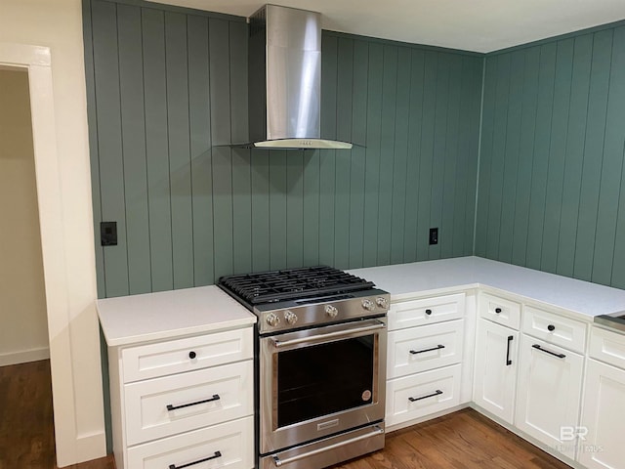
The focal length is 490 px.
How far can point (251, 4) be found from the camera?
7.74 feet

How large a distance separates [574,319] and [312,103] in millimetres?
1667

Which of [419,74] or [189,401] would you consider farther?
[419,74]

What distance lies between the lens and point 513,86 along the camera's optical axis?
324 cm

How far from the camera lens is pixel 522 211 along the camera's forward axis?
324 centimetres

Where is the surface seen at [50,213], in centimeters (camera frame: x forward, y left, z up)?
(229, 123, 10)

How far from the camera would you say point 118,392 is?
2047 millimetres

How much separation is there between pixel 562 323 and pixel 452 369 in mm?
726

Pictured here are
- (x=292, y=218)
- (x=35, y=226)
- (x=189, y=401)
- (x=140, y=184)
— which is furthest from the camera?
(x=35, y=226)

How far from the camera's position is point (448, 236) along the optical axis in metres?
3.51

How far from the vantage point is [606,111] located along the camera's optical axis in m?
2.72

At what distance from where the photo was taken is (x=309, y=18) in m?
2.46

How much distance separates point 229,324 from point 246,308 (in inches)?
7.2

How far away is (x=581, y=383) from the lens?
2301 mm

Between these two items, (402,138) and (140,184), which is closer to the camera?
(140,184)

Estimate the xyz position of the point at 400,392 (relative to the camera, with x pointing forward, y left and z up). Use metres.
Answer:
(2.69, -0.49, -0.87)

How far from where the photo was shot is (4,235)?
3.46 meters

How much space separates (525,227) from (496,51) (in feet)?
3.96

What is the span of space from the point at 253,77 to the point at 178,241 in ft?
3.13

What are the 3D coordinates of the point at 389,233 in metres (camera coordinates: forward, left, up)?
(3.25, -0.51, 0.01)

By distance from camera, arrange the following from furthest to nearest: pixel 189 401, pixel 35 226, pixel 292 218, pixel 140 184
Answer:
pixel 35 226, pixel 292 218, pixel 140 184, pixel 189 401

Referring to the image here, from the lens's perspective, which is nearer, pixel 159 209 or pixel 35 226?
pixel 159 209

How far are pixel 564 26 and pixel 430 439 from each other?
242cm
